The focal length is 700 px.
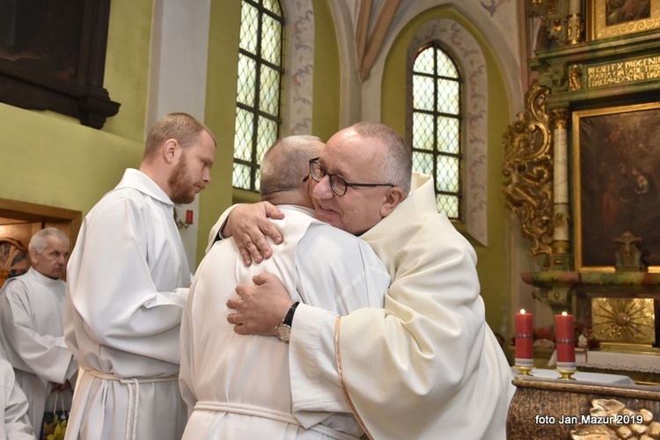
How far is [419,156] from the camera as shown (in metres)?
10.9

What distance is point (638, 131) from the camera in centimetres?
889

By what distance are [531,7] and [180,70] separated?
548 centimetres

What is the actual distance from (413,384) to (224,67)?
654cm

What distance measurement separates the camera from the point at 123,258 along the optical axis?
8.70 feet

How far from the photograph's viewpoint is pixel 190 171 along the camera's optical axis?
10.4 feet

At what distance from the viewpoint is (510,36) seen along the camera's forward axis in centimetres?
1110

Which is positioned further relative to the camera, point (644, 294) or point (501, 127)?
point (501, 127)

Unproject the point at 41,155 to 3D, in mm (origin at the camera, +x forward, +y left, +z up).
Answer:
(5223, 2155, 484)

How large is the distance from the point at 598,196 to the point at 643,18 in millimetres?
2371

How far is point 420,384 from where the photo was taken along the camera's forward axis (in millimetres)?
1633

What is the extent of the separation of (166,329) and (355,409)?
117 centimetres

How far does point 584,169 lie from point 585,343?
2489 millimetres

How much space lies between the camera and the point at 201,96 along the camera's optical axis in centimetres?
704

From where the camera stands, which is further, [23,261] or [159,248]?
[23,261]

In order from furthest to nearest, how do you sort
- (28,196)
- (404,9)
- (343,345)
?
(404,9) > (28,196) > (343,345)

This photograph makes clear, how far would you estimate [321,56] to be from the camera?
9.45 m

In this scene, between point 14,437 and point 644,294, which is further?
point 644,294

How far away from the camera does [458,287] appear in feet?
5.75

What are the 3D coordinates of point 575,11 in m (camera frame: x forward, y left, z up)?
(9.34, -3.28, 2.78)

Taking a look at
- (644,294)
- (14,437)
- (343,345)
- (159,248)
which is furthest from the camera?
(644,294)

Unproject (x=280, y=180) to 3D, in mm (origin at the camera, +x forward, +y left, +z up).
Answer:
(2125, 151, 119)

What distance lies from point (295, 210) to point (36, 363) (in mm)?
3417
